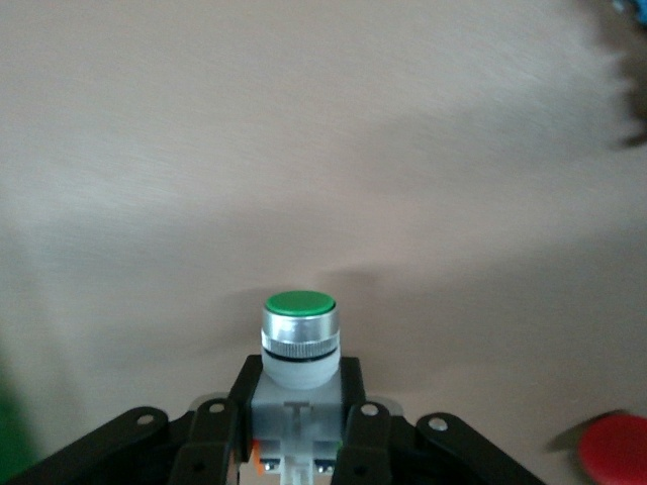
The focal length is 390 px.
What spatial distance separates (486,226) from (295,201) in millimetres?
81

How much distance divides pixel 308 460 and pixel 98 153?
0.487 ft

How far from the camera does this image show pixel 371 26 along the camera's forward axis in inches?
5.94

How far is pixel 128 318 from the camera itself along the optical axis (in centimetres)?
18.2

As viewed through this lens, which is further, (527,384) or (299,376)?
(527,384)

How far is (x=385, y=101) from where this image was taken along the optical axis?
15.6 cm

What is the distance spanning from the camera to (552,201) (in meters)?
0.161

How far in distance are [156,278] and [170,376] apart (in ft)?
0.161

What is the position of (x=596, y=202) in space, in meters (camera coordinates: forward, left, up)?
(0.160, -0.111, 0.018)

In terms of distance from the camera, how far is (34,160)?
16.9 cm

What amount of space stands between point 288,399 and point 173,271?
0.278ft

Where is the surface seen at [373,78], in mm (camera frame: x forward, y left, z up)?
(155, -19, 67)

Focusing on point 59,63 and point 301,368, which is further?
point 59,63

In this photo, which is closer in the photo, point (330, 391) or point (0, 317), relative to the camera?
point (330, 391)

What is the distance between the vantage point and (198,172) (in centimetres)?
16.6

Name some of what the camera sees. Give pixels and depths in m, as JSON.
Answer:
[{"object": "green button", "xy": [298, 349], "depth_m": 0.130}]

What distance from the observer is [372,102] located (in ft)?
0.514

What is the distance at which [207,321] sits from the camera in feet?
0.590
